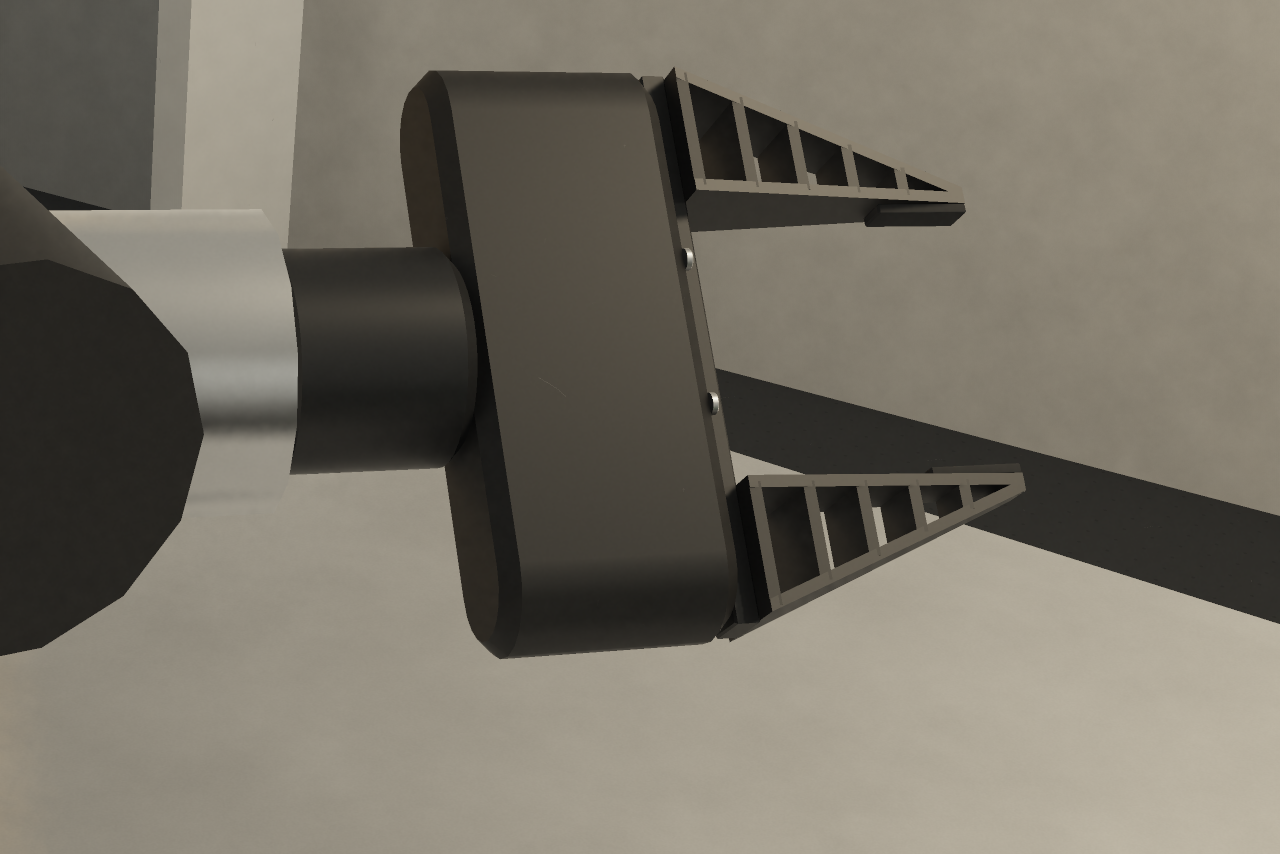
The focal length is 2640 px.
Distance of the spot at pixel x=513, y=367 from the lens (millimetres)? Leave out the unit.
554
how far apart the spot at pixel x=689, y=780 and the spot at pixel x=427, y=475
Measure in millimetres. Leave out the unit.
217
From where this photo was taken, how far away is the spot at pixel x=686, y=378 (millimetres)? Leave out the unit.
568
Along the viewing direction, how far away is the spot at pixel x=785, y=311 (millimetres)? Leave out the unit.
2668
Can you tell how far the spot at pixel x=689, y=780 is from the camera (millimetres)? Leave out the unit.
820
